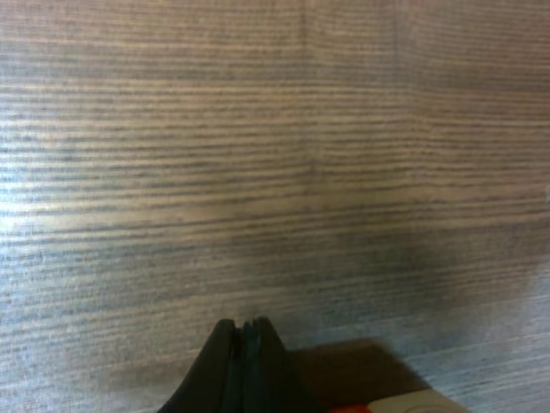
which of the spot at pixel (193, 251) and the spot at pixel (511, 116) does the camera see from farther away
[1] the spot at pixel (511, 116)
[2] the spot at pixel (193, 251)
[1]

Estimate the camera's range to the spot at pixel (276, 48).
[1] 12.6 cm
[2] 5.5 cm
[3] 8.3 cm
[1]

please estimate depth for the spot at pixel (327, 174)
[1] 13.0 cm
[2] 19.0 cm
[1]

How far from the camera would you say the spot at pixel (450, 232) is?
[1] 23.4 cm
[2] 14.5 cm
[2]

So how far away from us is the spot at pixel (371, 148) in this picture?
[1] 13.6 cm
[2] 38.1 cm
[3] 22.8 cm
[1]

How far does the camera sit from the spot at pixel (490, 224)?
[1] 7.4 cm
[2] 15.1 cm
[2]

